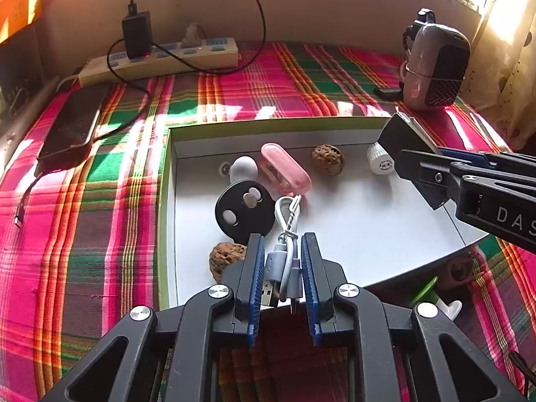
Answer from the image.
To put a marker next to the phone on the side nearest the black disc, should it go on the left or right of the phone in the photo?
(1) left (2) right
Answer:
(2)
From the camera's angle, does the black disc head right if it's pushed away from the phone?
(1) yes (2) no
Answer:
(1)
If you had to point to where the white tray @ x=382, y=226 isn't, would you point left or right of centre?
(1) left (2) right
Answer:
(1)
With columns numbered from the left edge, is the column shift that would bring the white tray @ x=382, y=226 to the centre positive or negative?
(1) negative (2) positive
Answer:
(1)
